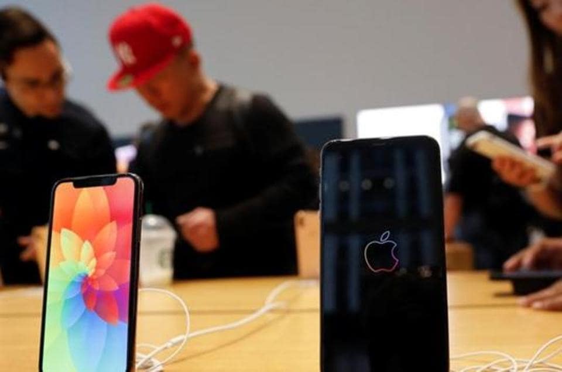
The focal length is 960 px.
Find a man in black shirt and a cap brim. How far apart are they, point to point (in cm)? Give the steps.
Man in black shirt: pixel (483, 200), depth ≈ 348.9 cm
Cap brim: pixel (137, 77), depth ≈ 253.1 cm
Offset in the image plane ≈ 116.3 cm
Depth offset = 348.9 - 253.1 = 95.8 cm
Straight-line distance = sqrt(offset in the image plane^2 + depth offset^2) = sqrt(116.3^2 + 95.8^2) = 150.7 cm
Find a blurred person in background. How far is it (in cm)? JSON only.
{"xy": [211, 153], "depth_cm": 253.6}
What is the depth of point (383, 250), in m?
1.400
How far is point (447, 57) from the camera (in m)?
4.516
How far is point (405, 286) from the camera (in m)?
1.388
